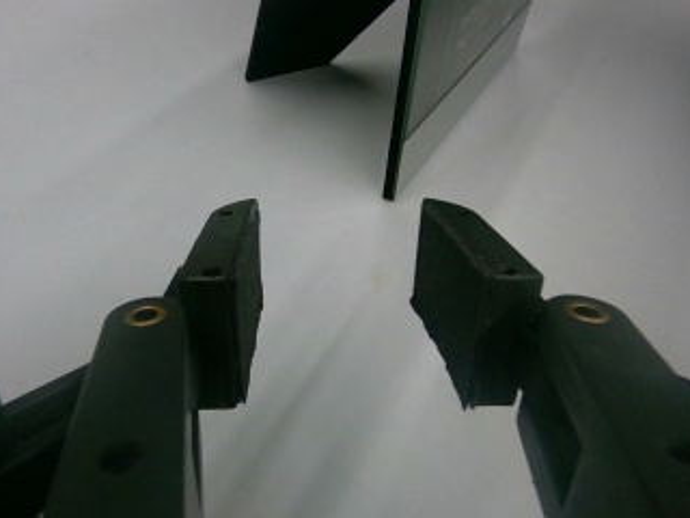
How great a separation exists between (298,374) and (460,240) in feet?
0.25

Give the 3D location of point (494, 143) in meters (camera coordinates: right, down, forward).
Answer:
(0.072, -0.056, 0.232)

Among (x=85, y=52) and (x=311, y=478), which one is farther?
(x=85, y=52)

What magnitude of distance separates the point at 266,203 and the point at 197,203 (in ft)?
0.08

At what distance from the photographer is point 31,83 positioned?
0.18 metres

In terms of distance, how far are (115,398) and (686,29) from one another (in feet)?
1.50

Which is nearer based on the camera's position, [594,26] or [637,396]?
[637,396]

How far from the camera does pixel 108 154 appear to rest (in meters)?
0.17

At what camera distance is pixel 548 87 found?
273 millimetres

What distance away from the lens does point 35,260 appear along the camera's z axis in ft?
0.47

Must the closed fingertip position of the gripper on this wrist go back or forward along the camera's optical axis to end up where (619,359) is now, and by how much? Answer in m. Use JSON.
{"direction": "back", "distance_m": 0.040}

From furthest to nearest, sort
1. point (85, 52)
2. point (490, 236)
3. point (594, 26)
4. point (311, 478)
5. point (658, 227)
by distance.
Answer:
point (594, 26) → point (658, 227) → point (85, 52) → point (311, 478) → point (490, 236)

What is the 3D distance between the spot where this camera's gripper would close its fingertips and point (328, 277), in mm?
60

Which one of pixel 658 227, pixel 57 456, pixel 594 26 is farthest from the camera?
pixel 594 26

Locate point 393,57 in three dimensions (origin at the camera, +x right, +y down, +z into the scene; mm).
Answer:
(25, -108, 253)

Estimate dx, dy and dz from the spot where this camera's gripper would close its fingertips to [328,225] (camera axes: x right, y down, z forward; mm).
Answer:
(-3, -8, 72)

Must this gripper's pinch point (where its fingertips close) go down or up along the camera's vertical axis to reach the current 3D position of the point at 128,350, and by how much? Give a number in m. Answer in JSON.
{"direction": "down", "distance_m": 0.018}

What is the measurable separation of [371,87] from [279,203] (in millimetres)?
92

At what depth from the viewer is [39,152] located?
0.17 metres

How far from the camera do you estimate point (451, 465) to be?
14.1cm

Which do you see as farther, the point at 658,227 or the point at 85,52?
the point at 658,227

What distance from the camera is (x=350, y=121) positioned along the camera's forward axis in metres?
0.21

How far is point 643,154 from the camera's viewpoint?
0.26 m

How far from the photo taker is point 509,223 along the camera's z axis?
0.667 feet

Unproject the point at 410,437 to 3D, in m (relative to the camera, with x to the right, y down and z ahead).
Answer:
(0.020, 0.054, 0.143)

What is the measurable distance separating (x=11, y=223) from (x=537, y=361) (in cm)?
16.1

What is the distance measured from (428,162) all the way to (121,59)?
14.5 cm
